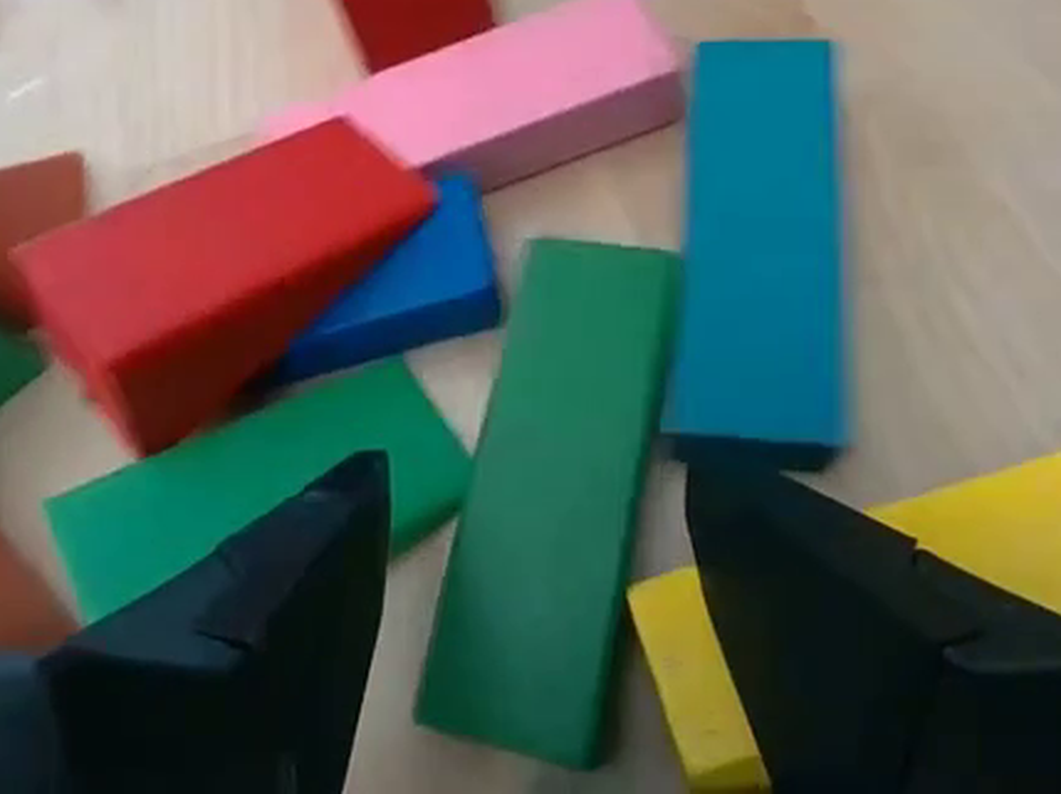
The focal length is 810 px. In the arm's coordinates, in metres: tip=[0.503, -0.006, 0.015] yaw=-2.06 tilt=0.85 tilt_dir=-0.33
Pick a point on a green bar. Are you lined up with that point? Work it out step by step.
Green bar: at (552, 495)
Where the gripper would land if lowered vertically: (544, 501)
Error right in the picture ≈ 0.001 m
Error up in the picture ≈ 0.000 m
Picture right, in the arm's axes = (cos(yaw), sin(yaw)) = (cos(-2.06), sin(-2.06)) = (-0.470, -0.883)
Picture up, in the arm's axes = (-sin(yaw), cos(yaw)) = (0.883, -0.470)
Move = error right × picture right + error up × picture up = 0.001 × (-0.470, -0.883) + 0.000 × (0.883, -0.470) = (0.000, -0.001) m
New position = tip + move = (0.503, -0.006) + (0.000, -0.001) = (0.503, -0.007) m
Distance to move = √(0.000² + (-0.001)²) = 0.001 m
Lined up (within 0.02 m)? 0.001 < 0.02, so yes
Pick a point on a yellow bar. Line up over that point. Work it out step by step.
Yellow bar: at (1059, 547)
Where the gripper would land if lowered vertically: (544, 501)
Error right in the picture ≈ 0.063 m
Error up in the picture ≈ -0.010 m
Picture right, in the arm's axes = (cos(yaw), sin(yaw)) = (cos(-2.06), sin(-2.06)) = (-0.470, -0.883)
Picture up, in the arm's axes = (-sin(yaw), cos(yaw)) = (0.883, -0.470)
Move = error right × picture right + error up × picture up = 0.063 × (-0.470, -0.883) + (-0.010) × (0.883, -0.470) = (-0.038, -0.051) m
New position = tip + move = (0.503, -0.006) + (-0.038, -0.051) = (0.465, -0.057) m
Distance to move = √((-0.038)² + (-0.051)²) = 0.064 m
Already lined up (within 0.02 m)? 0.064 ≥ 0.02, so no
